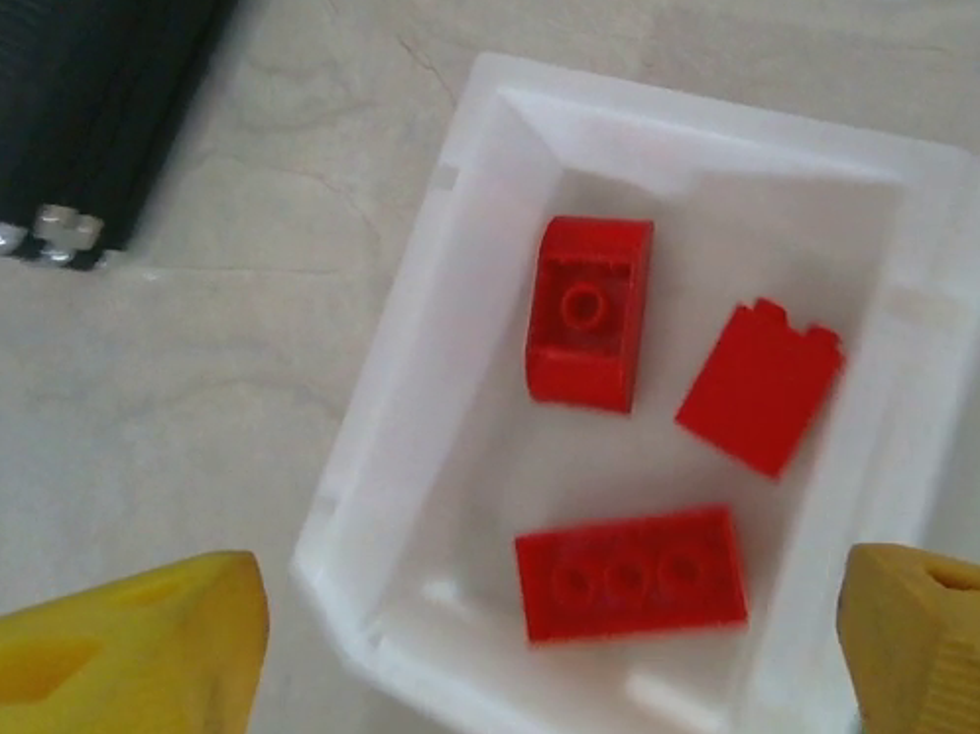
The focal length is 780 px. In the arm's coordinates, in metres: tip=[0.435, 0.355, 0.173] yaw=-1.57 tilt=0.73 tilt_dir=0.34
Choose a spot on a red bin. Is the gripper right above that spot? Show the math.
Red bin: pixel (410, 416)
Spot straight below the gripper: (687, 523)
Gap right in the picture ≈ -0.068 m
Gap up in the picture ≈ 0.030 m
Picture right, in the arm's axes = (cos(yaw), sin(yaw)) = (cos(-1.57), sin(-1.57)) = (0.001, -1.000)
Picture up, in the arm's axes = (-sin(yaw), cos(yaw)) = (1.000, 0.001)
Move = gap right · picture right + gap up · picture up = -0.068 · (0.001, -1.000) + 0.030 · (1.000, 0.001) = (0.030, 0.068) m
New position = tip + move = (0.435, 0.355) + (0.030, 0.068) = (0.465, 0.423) m
Distance to move = √(0.030² + 0.068²) = 0.074 m
Lined up (within 0.02 m)? 0.074 ≥ 0.02, so no
